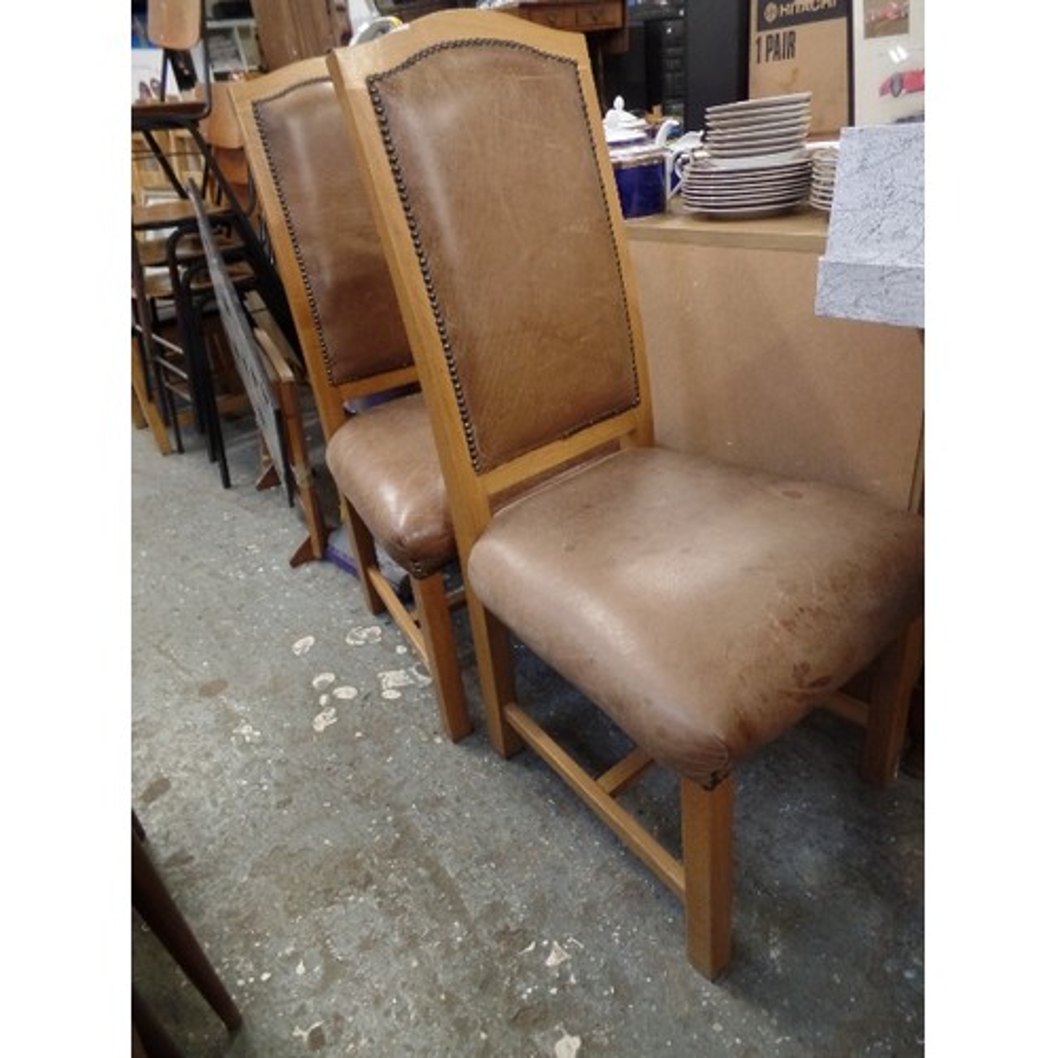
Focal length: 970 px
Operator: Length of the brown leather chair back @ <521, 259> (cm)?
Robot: around 49.7 cm
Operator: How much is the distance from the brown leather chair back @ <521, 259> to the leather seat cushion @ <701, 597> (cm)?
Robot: Estimated: 47.9 cm.
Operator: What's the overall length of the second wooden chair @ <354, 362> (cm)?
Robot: About 112.1 cm, I think.
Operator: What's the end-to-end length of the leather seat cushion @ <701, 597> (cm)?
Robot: 48.8 cm end to end.
